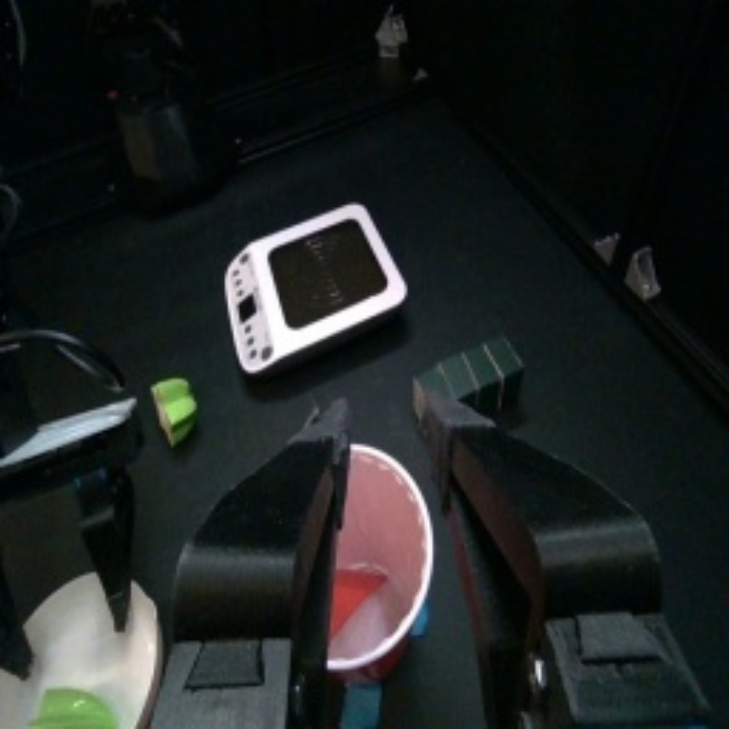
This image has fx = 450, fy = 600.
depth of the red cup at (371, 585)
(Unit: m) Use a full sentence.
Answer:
From the viewpoint of this photo, the red cup at (371, 585) is 0.34 meters away.
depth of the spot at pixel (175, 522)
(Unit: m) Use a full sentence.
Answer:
From the viewpoint of this photo, the spot at pixel (175, 522) is 0.39 meters away.
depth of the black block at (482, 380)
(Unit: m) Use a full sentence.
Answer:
From the viewpoint of this photo, the black block at (482, 380) is 0.39 meters away.
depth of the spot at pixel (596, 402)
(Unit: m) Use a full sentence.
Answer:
From the viewpoint of this photo, the spot at pixel (596, 402) is 0.42 meters away.
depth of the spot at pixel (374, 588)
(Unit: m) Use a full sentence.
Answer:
From the viewpoint of this photo, the spot at pixel (374, 588) is 0.34 meters away.
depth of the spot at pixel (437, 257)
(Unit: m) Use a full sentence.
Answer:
From the viewpoint of this photo, the spot at pixel (437, 257) is 0.55 meters away.
